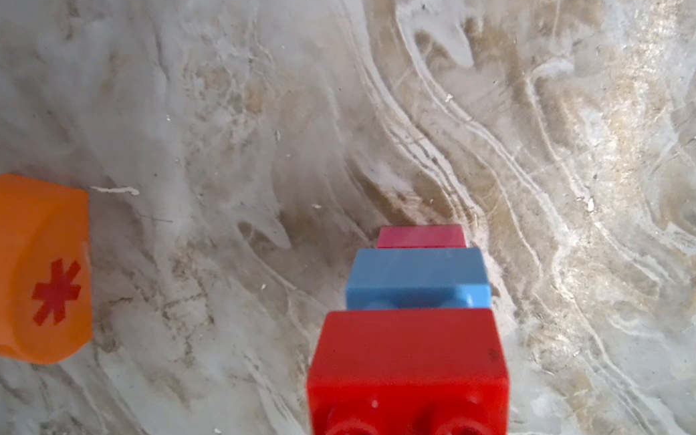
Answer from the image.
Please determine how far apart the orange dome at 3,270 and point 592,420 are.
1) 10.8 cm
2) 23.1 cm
2
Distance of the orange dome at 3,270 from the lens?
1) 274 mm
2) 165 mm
2
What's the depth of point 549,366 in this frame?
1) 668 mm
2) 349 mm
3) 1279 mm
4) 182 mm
4
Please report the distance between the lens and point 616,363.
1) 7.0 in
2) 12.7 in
1
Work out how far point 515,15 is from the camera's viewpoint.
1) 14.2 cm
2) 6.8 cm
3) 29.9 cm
1
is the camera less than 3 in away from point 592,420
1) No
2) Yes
1
